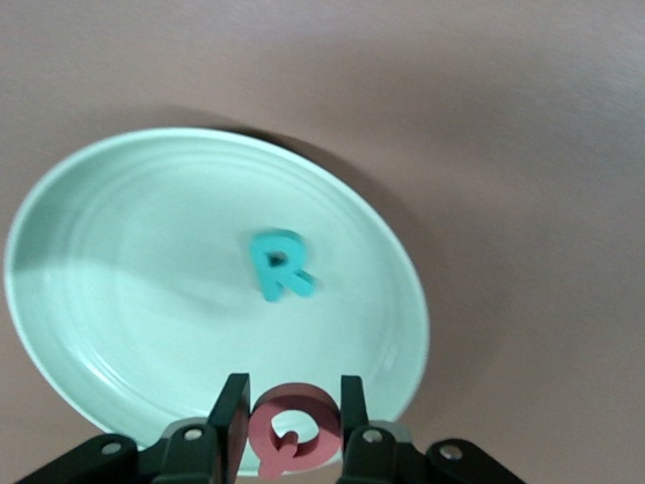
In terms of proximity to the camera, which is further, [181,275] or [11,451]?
[11,451]

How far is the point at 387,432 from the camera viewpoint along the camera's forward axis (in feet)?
0.390

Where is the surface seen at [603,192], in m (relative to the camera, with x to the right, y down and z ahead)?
(0.123, -0.022, 0.195)

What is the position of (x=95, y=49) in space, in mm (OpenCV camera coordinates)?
(-94, -79, 184)

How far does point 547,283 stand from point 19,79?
25.7cm

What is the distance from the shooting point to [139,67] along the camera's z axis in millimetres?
186

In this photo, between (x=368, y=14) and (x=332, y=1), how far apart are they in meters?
0.014

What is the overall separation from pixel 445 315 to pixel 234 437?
13.4 centimetres

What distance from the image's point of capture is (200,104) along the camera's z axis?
191mm

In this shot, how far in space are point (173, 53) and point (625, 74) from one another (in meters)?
0.180

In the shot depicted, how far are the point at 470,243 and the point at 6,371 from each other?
28.2 cm

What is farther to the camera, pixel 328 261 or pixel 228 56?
pixel 328 261

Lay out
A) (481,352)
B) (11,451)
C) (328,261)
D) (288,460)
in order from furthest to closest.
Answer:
(11,451) > (481,352) > (328,261) > (288,460)

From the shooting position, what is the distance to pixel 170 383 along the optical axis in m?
0.260

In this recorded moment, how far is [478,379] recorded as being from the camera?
0.248 metres

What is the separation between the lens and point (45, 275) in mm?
219

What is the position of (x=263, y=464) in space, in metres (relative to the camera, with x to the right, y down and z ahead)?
(-0.021, 0.079, 0.158)

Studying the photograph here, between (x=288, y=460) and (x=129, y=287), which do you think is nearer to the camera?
(x=288, y=460)

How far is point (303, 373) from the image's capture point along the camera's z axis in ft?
0.812

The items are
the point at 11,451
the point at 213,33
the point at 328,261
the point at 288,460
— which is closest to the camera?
the point at 288,460

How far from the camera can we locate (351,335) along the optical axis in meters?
0.233

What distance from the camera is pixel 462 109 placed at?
7.25 inches

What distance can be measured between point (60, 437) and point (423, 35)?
0.326 m
